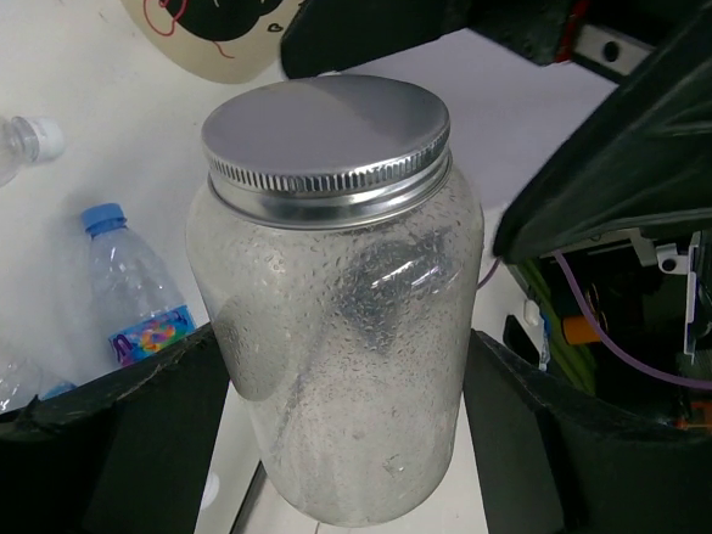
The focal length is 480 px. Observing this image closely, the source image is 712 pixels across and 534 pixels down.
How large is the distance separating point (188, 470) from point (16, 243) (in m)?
0.338

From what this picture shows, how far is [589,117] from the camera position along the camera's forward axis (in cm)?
8.9

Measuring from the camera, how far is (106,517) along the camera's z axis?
0.257 ft

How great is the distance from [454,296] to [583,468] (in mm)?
43

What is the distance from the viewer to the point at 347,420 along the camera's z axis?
10.8 cm

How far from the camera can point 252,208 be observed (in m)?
0.088

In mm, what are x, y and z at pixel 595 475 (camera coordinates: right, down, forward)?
(31, 27, 60)

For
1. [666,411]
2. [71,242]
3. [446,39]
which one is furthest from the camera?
[666,411]

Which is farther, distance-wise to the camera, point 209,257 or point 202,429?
point 202,429

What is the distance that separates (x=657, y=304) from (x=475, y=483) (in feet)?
11.070

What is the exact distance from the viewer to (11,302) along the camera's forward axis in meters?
0.353

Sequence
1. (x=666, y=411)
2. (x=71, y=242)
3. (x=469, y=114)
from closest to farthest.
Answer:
(x=71, y=242) < (x=469, y=114) < (x=666, y=411)

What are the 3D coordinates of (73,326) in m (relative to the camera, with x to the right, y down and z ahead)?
(-0.224, 0.047, 0.380)

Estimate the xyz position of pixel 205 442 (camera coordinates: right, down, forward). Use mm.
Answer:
(-40, 46, 125)

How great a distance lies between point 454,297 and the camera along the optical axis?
0.324 feet

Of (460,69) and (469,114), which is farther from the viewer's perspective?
(469,114)

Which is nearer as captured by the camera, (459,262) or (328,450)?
(459,262)

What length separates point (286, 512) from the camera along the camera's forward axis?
0.480m

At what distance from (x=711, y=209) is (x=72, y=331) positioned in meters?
0.413

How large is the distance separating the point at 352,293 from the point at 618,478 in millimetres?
51

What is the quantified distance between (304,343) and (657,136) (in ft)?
0.255

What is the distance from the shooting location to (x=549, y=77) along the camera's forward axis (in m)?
0.693

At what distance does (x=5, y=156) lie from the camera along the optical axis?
0.354m
